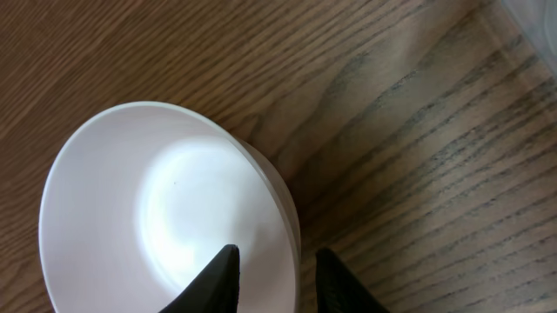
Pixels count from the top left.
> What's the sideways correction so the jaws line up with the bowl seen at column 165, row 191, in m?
left by 0.059 meters
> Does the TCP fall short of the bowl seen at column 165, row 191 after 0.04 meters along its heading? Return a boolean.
true
